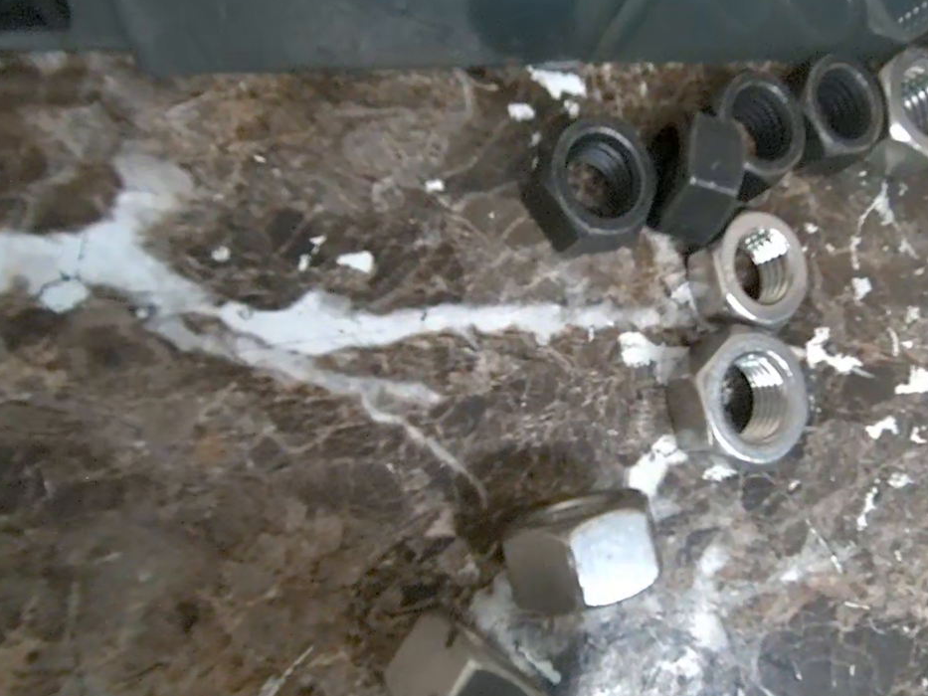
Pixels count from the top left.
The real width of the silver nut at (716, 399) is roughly 2.6 cm.
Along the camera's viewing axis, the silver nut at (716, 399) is 12.2 cm out.
